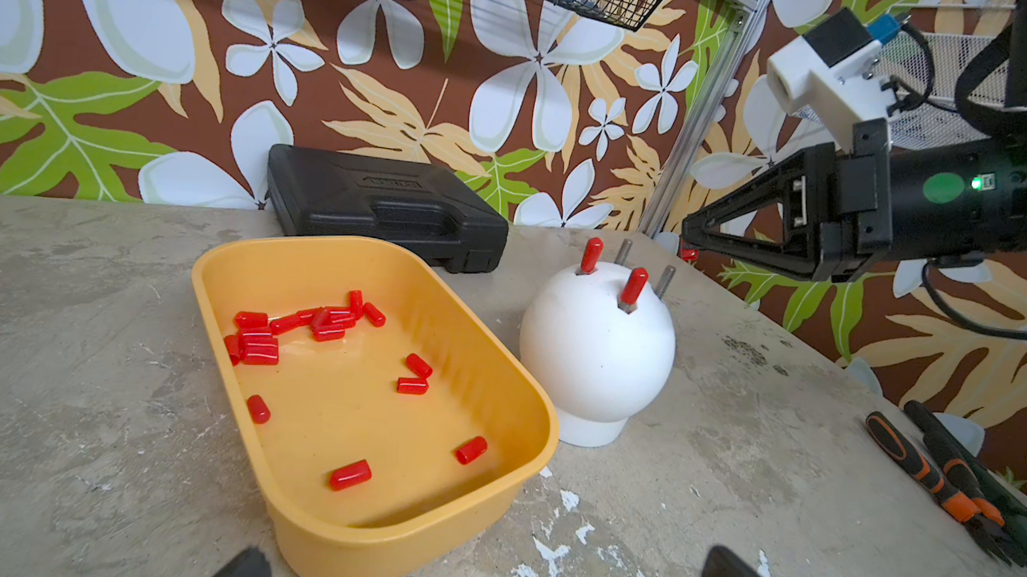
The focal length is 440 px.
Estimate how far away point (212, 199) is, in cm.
51.0
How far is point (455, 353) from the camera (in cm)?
33.3
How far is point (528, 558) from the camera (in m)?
0.258
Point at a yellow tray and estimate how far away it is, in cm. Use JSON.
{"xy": [357, 537], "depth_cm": 17.1}
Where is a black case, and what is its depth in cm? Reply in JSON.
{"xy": [404, 203], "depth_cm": 46.9}
